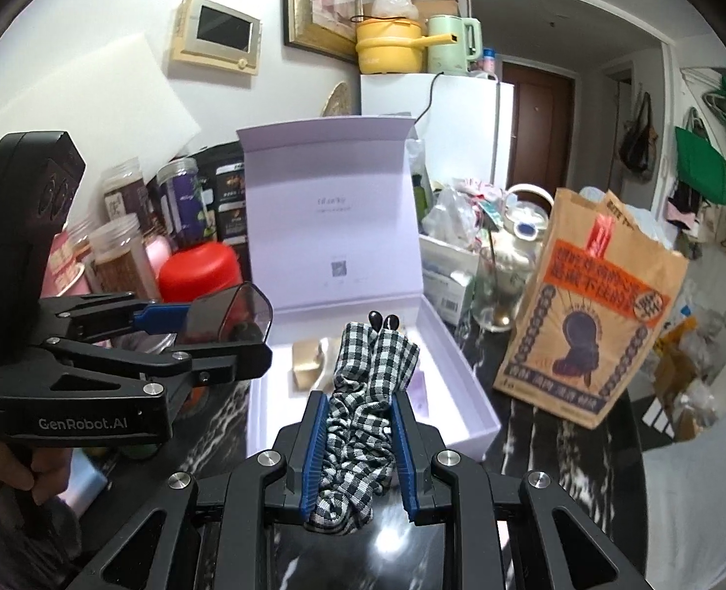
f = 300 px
[INFO] farther one between the surface at (170, 539) and the surface at (468, 477): The surface at (468, 477)
[INFO] Distance (the surface at (368, 548), the surface at (272, 248)): 34.7 centimeters
[INFO] camera proximity the surface at (533, 123) vs the surface at (272, 248): The surface at (272, 248)
